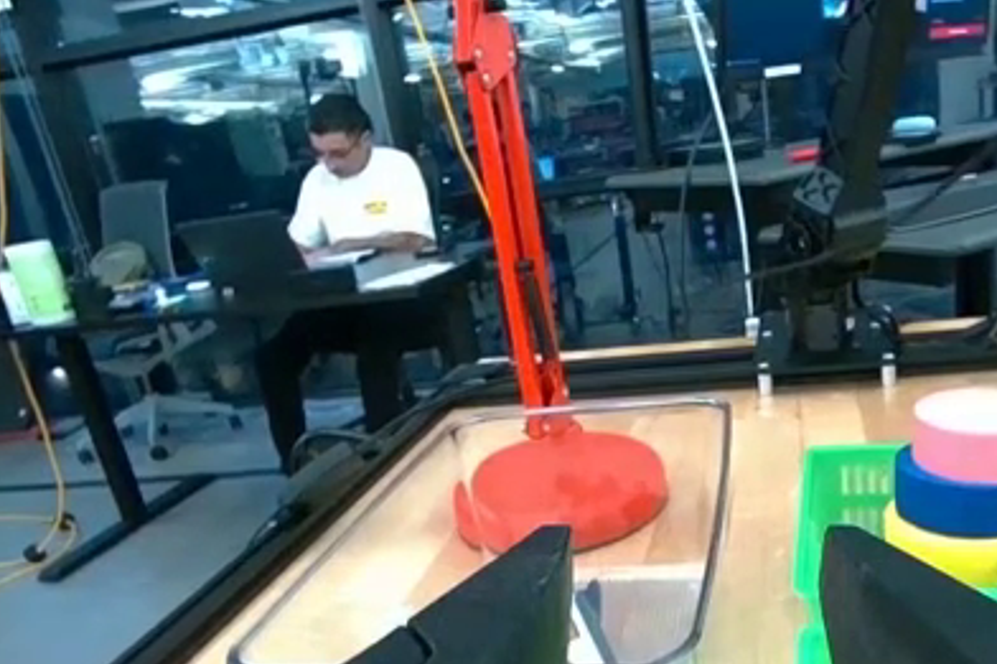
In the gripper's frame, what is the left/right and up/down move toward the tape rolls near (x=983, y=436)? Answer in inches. It's 5.9 inches right and 3.0 inches down.
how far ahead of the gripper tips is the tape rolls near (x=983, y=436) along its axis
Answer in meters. Approx. 0.240 meters.
